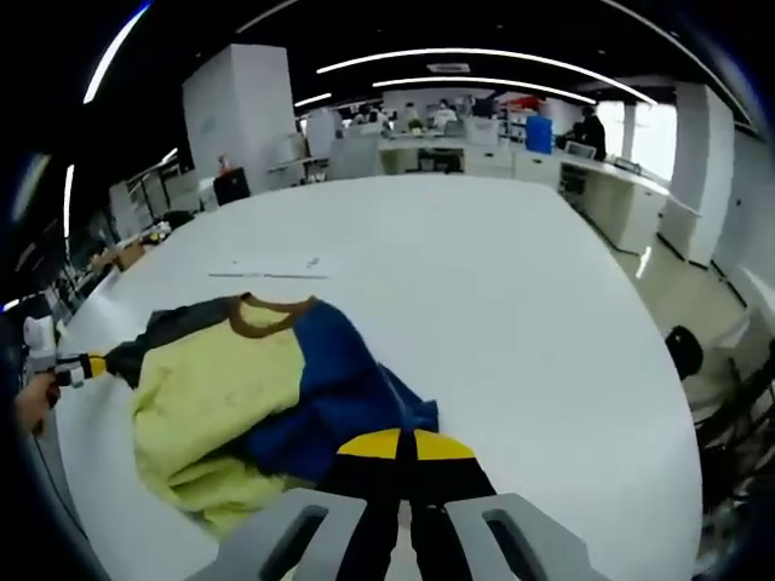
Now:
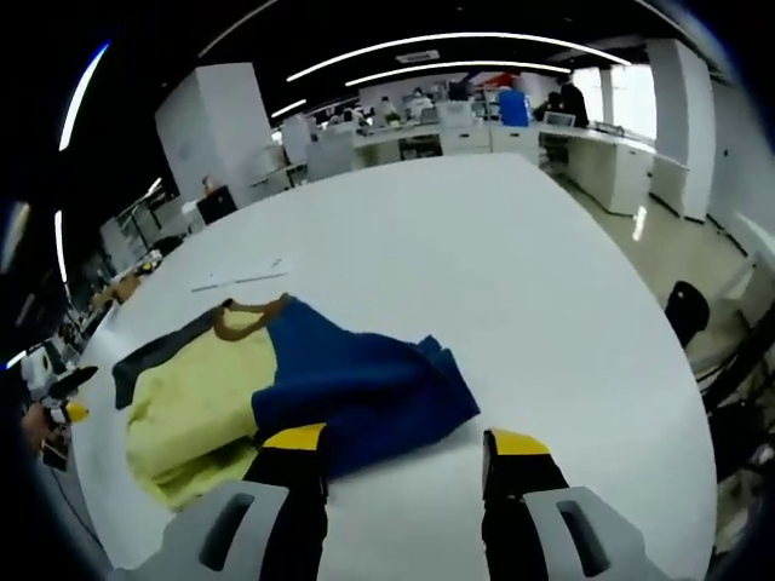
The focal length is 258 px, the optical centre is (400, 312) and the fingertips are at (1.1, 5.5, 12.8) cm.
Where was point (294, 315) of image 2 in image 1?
[322, 319]
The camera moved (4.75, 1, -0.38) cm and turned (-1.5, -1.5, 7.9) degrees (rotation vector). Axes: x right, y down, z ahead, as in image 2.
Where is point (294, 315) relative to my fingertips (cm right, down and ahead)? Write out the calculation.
Match in image 1: (322, 319)
Lens distortion: too large to triangulate
Depth by eye ~ 24.7 cm
Right of the camera ~ -10.8 cm
Down from the camera ~ 0.3 cm
Offset = (right, down, depth) - fingertips = (-10.8, 0.3, 24.7) - (1.1, 5.5, 12.8) = (-11.9, -5.2, 11.9) cm
Between the fingers? no
